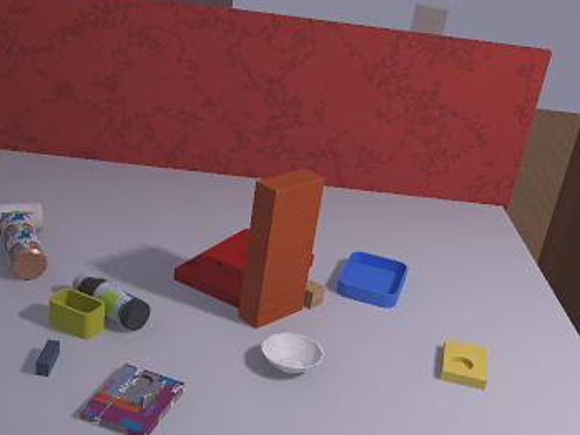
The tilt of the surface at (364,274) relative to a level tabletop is 0°.
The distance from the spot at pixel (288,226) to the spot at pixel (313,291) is 0.148 meters.
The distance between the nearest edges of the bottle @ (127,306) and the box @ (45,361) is 0.096 meters.
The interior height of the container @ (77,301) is 0.036 meters.
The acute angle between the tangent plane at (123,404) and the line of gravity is 90°.
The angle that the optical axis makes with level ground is 25°.
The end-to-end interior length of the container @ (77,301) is 0.063 meters.
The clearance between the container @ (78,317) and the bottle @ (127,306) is 0.008 meters.
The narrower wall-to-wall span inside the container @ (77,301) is 0.037 meters.
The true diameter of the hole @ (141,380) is 0.029 meters.
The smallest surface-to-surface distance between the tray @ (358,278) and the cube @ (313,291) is 0.044 meters.
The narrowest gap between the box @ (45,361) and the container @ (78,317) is 0.045 meters.
